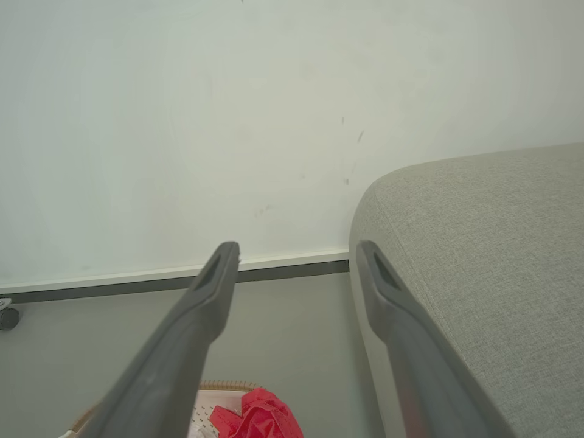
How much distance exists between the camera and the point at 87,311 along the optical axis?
2.571 ft

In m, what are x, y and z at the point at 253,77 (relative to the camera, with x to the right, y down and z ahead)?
(-0.066, -0.249, 0.547)

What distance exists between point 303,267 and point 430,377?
2.283ft

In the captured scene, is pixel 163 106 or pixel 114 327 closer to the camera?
pixel 163 106

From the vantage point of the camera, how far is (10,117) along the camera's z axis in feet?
1.967

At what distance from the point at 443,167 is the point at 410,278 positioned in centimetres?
20.8

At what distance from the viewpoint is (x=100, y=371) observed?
24.62 inches

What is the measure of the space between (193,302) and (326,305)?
62.8 cm

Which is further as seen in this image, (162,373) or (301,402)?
(301,402)

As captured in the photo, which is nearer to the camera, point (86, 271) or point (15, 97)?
point (15, 97)

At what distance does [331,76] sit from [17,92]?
58.2 cm

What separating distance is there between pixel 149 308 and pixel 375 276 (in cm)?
80.6

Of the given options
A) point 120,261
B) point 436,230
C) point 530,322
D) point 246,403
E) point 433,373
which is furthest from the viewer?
point 120,261

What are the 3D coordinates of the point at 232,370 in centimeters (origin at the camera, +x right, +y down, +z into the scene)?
(-11.9, 30.4, 58.2)

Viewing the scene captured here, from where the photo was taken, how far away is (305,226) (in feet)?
2.270

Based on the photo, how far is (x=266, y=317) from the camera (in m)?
0.679

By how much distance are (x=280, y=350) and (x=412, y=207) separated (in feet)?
1.348

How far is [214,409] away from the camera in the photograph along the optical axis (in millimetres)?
397

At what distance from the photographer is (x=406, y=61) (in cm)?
51.9

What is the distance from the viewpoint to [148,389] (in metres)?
0.062

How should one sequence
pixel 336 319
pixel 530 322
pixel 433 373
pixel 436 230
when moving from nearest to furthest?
pixel 433 373, pixel 530 322, pixel 436 230, pixel 336 319

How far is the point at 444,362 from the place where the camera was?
6.1cm

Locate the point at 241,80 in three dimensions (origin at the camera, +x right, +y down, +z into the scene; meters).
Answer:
(-0.087, -0.244, 0.550)
